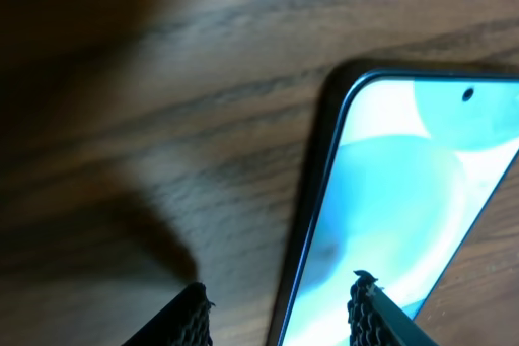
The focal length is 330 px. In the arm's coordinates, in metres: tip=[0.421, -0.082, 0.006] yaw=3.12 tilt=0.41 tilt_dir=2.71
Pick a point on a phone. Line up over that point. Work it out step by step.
Phone: pixel (429, 128)
Spot straight below the gripper: (250, 264)
Error right in the picture ≈ 0.048 m
Error up in the picture ≈ 0.044 m
Picture right, in the arm's axes = (cos(yaw), sin(yaw)) = (cos(3.12), sin(3.12)) = (-1.000, 0.022)
Picture up, in the arm's axes = (-sin(yaw), cos(yaw)) = (-0.022, -1.000)
Move = error right × picture right + error up × picture up = 0.048 × (-1.000, 0.022) + 0.044 × (-0.022, -1.000) = (-0.049, -0.043) m
New position = tip + move = (0.421, -0.082) + (-0.049, -0.043) = (0.372, -0.125) m
Distance to move = √((-0.049)² + (-0.043)²) = 0.065 m
Already lined up (within 0.02 m)? 0.065 ≥ 0.02, so no
